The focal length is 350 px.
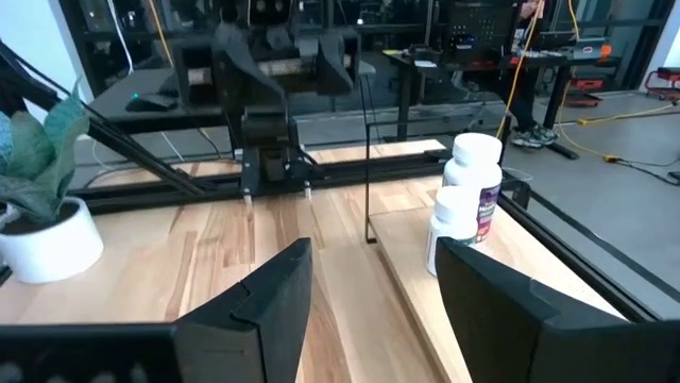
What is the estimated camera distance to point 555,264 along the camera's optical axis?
0.40 metres

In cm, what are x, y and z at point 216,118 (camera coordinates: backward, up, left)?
(-91.8, 19.8, 35.0)

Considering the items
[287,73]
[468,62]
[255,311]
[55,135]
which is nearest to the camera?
[255,311]

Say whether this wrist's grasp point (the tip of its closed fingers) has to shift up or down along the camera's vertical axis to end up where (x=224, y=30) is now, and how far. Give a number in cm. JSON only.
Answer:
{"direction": "up", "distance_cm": 15.5}

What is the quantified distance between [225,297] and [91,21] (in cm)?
378.8

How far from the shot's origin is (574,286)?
374 mm

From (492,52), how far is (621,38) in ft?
9.73

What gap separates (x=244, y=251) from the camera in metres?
0.49

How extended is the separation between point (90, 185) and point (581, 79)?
4705mm

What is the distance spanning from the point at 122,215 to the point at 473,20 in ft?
7.32

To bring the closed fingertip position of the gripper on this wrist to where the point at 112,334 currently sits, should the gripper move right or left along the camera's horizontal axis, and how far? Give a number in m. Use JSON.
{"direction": "left", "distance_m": 0.034}

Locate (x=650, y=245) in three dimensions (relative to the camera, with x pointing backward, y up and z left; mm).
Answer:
(-1849, -286, -1653)

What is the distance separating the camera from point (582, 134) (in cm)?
323.3

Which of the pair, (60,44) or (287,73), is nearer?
(287,73)

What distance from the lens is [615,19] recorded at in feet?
12.70

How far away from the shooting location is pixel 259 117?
57.0 centimetres

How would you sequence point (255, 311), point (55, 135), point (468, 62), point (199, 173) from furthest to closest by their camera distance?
point (468, 62), point (199, 173), point (55, 135), point (255, 311)

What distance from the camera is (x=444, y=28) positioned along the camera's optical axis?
218.8cm

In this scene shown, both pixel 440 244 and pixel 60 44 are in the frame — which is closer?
pixel 440 244

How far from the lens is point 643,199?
7.396ft

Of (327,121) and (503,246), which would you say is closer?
(503,246)

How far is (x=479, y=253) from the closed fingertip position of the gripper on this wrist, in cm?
3.1

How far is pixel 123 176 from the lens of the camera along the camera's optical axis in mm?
655

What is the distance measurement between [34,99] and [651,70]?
570.3 cm

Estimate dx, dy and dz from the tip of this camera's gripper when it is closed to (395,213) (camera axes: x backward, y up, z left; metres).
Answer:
(-0.385, -0.011, -0.060)

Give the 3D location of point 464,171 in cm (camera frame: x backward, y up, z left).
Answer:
(-37.9, 2.3, -13.0)

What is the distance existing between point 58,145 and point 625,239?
2.42m
